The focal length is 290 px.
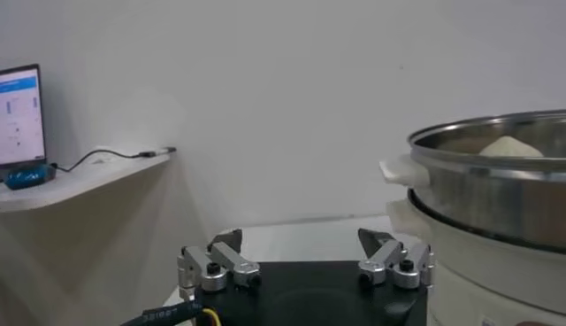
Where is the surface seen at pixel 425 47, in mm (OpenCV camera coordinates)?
(287, -236, 586)

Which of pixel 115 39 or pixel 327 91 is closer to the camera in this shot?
pixel 327 91

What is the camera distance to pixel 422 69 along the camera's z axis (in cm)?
59.9

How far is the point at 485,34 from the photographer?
562mm

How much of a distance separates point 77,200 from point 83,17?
0.503 m

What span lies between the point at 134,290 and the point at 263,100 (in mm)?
719

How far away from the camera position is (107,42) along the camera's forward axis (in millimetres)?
715

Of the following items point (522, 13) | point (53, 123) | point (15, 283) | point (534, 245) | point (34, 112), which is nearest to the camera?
point (534, 245)

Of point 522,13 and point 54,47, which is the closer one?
point 522,13

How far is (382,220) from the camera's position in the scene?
0.680m

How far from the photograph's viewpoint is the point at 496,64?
0.574m

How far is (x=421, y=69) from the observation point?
1.967 ft

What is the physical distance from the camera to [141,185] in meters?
0.800

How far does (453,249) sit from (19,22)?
1062 mm

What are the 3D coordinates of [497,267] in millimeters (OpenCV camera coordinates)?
(185, 89, 250)

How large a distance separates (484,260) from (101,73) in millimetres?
868

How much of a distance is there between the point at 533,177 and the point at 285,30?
54.6 centimetres

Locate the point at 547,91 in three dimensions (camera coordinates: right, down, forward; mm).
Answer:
(525, -144, 575)

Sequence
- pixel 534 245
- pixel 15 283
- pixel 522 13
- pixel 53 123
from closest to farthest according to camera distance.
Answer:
pixel 534 245
pixel 522 13
pixel 53 123
pixel 15 283

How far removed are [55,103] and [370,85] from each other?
0.827m

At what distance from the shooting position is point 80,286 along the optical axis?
3.079 feet

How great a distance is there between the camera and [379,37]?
59.8 centimetres

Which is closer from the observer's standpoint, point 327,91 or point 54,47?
point 327,91
